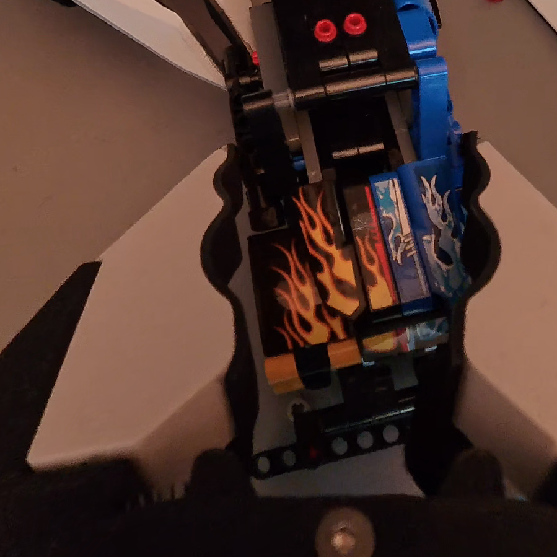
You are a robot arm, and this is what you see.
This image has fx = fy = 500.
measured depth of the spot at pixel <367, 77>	11.8 cm.
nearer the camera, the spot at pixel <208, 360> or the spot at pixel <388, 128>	The spot at pixel <208, 360>.
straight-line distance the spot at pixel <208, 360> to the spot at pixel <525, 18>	22.8 cm.
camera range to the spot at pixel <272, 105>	12.3 cm.
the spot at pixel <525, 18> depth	20.7 cm.
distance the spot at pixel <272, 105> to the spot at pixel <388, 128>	3.6 cm.
